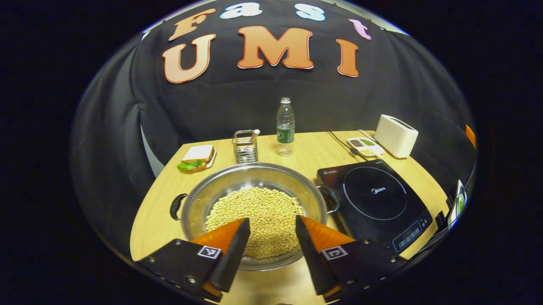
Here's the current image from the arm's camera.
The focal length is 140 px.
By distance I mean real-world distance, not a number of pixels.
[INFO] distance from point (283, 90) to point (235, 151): 40.7 cm
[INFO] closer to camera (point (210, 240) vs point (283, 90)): point (210, 240)
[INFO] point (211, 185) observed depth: 29.5 cm
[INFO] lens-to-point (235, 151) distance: 42.8 cm
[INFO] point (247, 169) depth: 33.3 cm
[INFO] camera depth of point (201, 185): 27.6 cm
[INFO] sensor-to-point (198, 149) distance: 46.4 cm
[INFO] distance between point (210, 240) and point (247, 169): 25.5 cm
